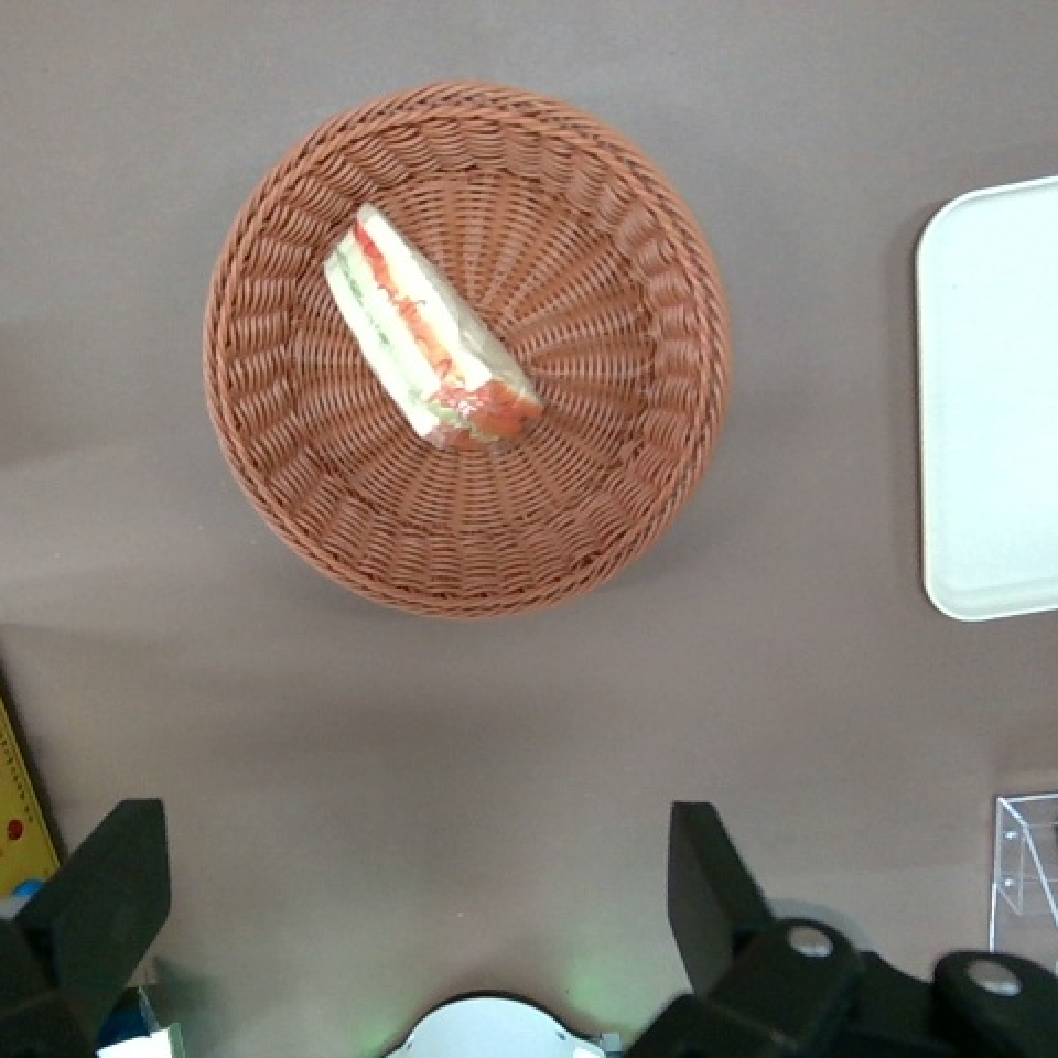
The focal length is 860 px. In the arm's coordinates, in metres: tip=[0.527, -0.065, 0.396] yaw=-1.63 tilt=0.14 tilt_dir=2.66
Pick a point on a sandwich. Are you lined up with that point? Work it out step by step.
Sandwich: pixel (428, 331)
Spot straight below the gripper: (499, 446)
Error right in the image: about -0.030 m
Error up in the image: about 0.074 m
Image right, in the arm's axes = (cos(yaw), sin(yaw)) = (cos(-1.63), sin(-1.63)) = (-0.059, -0.998)
Image up, in the arm's axes = (-sin(yaw), cos(yaw)) = (0.998, -0.059)
Move = error right * image right + error up * image up = -0.030 * (-0.059, -0.998) + 0.074 * (0.998, -0.059) = (0.076, 0.026) m
Goal = tip + move = (0.527, -0.065) + (0.076, 0.026) = (0.603, -0.039) m
Length of the move = sqrt(0.076^2 + 0.026^2) = 0.080 m
Lined up (within 0.02 m)? 0.080 >= 0.02, so no
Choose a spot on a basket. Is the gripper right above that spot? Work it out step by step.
Basket: pixel (285, 486)
Spot straight below the gripper: (499, 446)
Error right in the image: about -0.128 m
Error up in the image: about -0.019 m
Image right, in the arm's axes = (cos(yaw), sin(yaw)) = (cos(-1.63), sin(-1.63)) = (-0.059, -0.998)
Image up, in the arm's axes = (-sin(yaw), cos(yaw)) = (0.998, -0.059)
Move = error right * image right + error up * image up = -0.128 * (-0.059, -0.998) + (-0.019) * (0.998, -0.059) = (-0.011, 0.129) m
Goal = tip + move = (0.527, -0.065) + (-0.011, 0.129) = (0.516, 0.064) m
Length of the move = sqrt((-0.011)^2 + 0.129^2) = 0.129 m
Lined up (within 0.02 m)? 0.129 >= 0.02, so no
